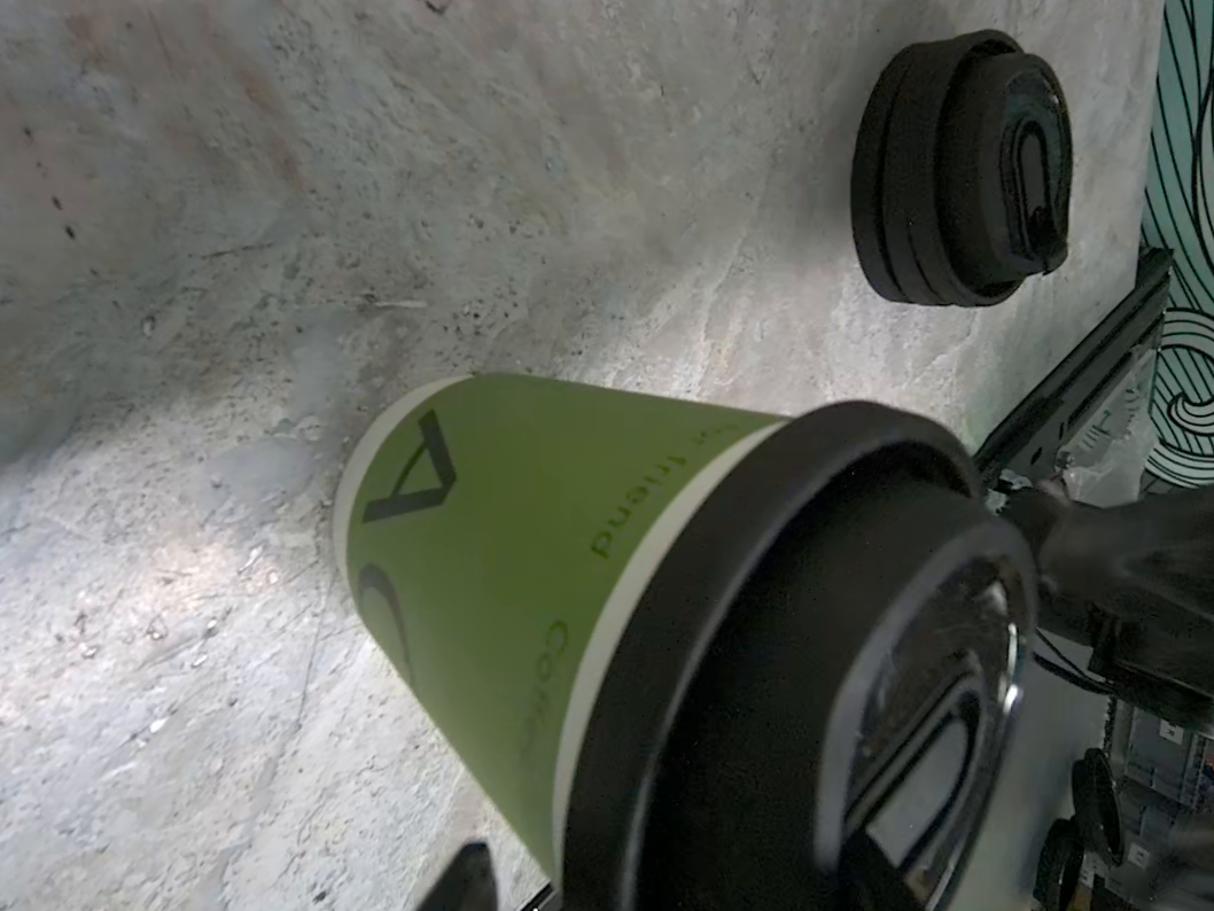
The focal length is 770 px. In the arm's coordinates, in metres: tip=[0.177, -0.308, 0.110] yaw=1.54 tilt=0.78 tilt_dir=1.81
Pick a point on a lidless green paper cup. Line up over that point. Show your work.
Lidless green paper cup: pixel (523, 492)
Where the gripper would land: (658, 885)
Gap right in the image ≈ 0.008 m, ignoring height (the point only appears left of the landing spot because of the viewpoint)
Gap up in the image ≈ 0.036 m
Image right, in the arm's axes = (cos(yaw), sin(yaw)) = (cos(1.54), sin(1.54)) = (0.031, 1.000)
Image up, in the arm's axes = (-sin(yaw), cos(yaw)) = (-1.000, 0.031)
Move = gap right × image right + gap up × image up = 0.008 × (0.031, 1.000) + 0.036 × (-1.000, 0.031) = (-0.036, 0.009) m
New position = tip + move = (0.177, -0.308) + (-0.036, 0.009) = (0.141, -0.299) m
Length of the move = √((-0.036)² + 0.009²) = 0.037 m
Lined up before the move (within 0.02 m)? 0.037 ≥ 0.02, so no
